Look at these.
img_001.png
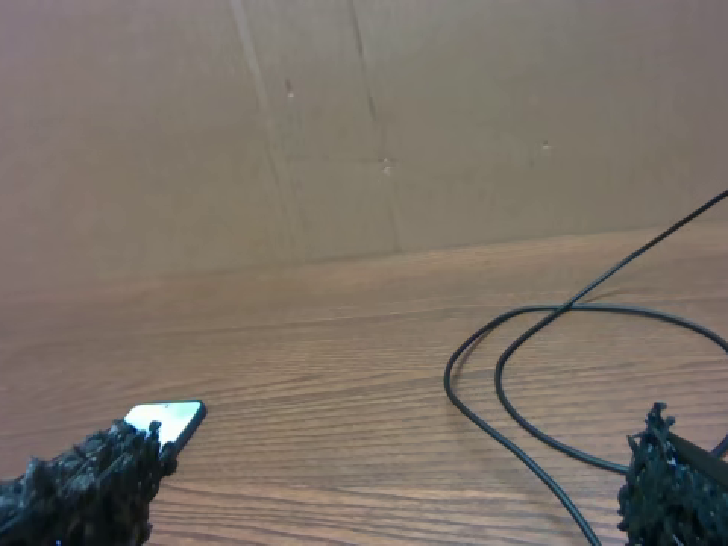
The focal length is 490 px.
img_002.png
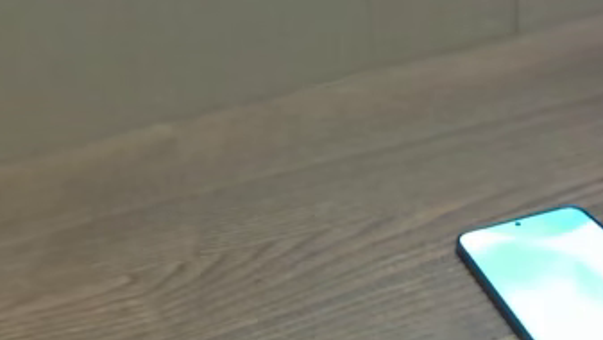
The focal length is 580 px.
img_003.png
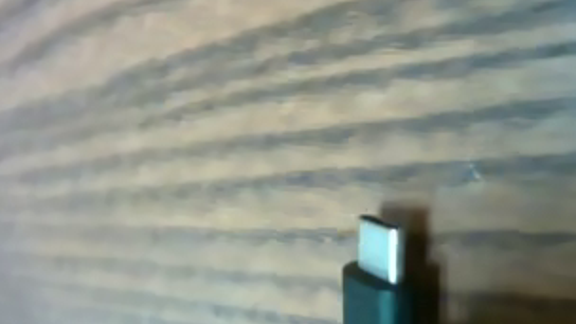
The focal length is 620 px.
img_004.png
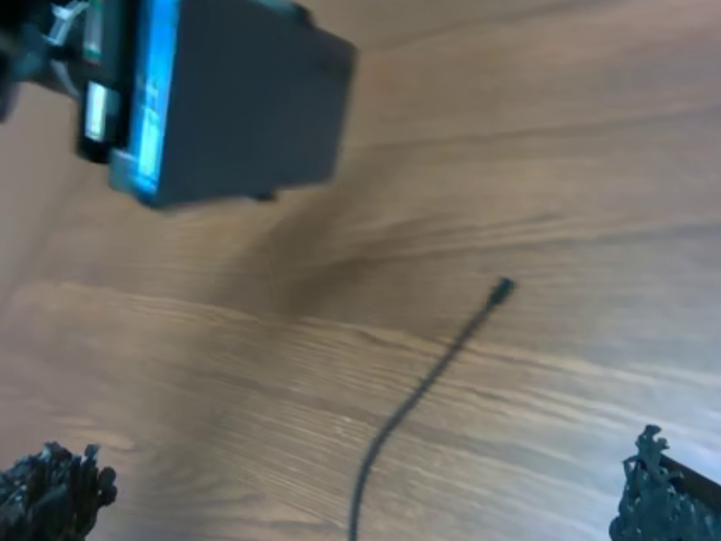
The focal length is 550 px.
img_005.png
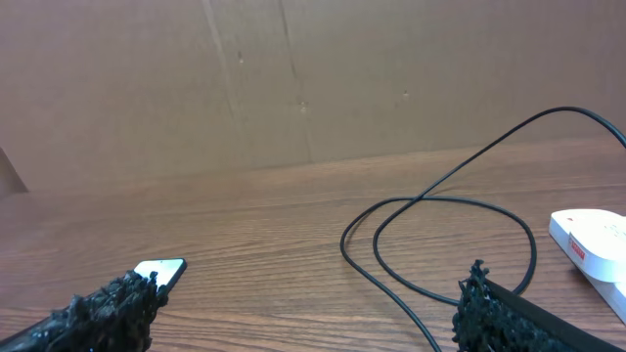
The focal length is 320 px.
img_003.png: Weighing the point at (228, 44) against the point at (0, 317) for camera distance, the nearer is the point at (228, 44).
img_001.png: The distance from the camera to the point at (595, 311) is 44.2 cm.
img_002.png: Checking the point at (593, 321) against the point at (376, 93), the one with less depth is the point at (593, 321).
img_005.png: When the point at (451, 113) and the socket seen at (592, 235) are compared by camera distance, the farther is the point at (451, 113).
